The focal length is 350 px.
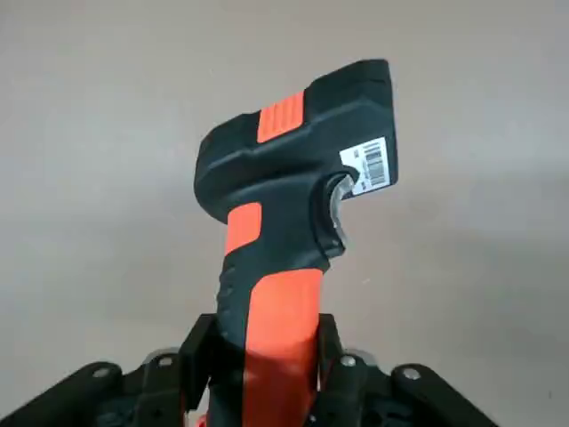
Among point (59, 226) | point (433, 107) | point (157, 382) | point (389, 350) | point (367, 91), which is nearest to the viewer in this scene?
point (157, 382)

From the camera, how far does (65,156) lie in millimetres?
482

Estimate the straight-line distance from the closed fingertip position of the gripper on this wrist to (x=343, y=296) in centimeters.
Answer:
30.5

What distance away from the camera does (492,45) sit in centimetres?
40.4

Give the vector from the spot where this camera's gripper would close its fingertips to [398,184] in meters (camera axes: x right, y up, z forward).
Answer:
(0.148, 0.093, 0.271)

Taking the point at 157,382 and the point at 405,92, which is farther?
the point at 405,92

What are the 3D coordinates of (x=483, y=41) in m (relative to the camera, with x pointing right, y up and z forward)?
(0.234, 0.210, 0.405)

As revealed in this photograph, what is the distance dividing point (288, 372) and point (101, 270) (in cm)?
44.7

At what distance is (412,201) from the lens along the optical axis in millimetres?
427

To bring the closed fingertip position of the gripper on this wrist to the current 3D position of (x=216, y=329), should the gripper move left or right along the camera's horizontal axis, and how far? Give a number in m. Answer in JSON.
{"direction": "left", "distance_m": 0.020}

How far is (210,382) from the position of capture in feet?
0.435

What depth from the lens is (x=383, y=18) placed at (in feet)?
1.369

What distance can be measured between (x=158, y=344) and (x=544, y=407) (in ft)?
1.665

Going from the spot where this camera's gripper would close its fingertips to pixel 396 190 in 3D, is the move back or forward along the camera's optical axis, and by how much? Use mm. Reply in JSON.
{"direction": "forward", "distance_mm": 272}

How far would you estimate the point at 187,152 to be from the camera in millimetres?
460

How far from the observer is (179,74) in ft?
1.491

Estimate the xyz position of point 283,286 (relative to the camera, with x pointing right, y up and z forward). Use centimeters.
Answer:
(-0.1, -2.6, 13.3)

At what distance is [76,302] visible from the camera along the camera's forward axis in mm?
495

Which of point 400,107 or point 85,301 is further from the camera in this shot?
point 85,301

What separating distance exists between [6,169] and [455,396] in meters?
0.616

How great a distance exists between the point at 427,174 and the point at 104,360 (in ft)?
1.685

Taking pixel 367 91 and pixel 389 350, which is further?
pixel 389 350

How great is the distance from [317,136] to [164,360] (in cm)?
9.2

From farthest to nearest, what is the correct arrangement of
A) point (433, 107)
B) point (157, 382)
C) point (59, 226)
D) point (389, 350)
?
point (59, 226) > point (389, 350) > point (433, 107) > point (157, 382)

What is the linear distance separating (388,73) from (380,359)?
0.403m

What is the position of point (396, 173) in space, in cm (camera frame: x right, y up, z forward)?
(4.7, 1.9, 14.7)

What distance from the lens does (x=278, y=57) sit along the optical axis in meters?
0.436
